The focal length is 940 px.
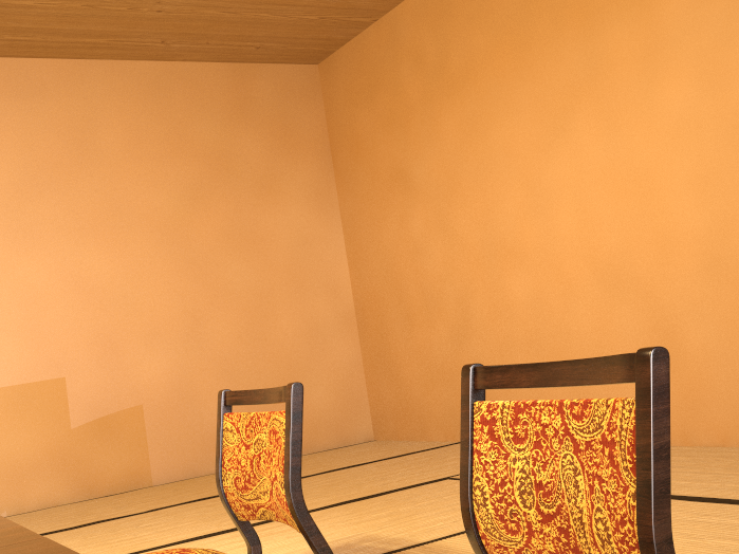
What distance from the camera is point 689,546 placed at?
230 cm

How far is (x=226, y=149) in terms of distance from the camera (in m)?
5.84

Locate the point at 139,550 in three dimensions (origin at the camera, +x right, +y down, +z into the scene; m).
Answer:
(-0.83, 0.99, 3.32)

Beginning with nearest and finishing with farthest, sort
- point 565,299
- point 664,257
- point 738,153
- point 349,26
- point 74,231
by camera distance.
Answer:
1. point 738,153
2. point 664,257
3. point 565,299
4. point 74,231
5. point 349,26

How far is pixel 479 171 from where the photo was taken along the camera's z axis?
194 inches

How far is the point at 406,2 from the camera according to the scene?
5.35 meters

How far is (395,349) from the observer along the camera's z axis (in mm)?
5757

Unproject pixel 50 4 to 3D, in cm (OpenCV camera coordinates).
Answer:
(-157, -134, 464)

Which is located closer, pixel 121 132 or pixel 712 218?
pixel 712 218

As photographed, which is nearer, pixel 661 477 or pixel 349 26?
pixel 661 477

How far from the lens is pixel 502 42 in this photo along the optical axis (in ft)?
15.4

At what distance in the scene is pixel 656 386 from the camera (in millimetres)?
1227

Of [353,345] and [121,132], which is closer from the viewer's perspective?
[121,132]

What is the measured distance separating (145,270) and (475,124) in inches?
81.6

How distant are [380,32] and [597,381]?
4.54 meters

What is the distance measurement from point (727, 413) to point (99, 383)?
10.8 ft

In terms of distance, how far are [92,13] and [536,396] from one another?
2978 mm

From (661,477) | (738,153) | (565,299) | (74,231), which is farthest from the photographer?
(74,231)

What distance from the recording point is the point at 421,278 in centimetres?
546

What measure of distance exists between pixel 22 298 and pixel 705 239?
3.50 m

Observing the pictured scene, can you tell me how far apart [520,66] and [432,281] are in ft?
4.41

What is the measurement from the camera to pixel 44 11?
4701mm

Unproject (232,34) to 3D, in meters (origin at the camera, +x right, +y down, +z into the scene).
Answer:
(-0.79, -1.39, 5.45)
